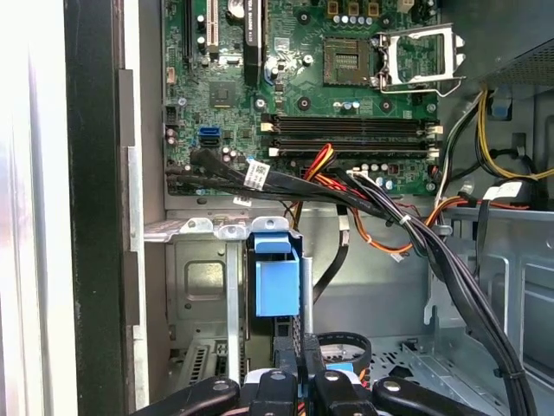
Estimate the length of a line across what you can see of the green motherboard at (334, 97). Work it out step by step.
True size ≈ 24.2 cm
Opposite edges: (164, 97), (435, 97)
Apparent size = 435 - 164 = 271 px
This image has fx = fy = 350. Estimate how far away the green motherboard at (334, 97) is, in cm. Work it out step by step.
Distance from the camera = focal length · true size / apparent size = 350 · 24.2 / 271 = 31.3 cm
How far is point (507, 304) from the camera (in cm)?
23.4
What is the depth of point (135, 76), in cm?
14.3
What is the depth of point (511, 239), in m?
0.231
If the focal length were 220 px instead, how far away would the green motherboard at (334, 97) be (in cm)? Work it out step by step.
Distance from the camera = focal length · true size / apparent size = 220 · 24.2 / 271 = 19.6 cm
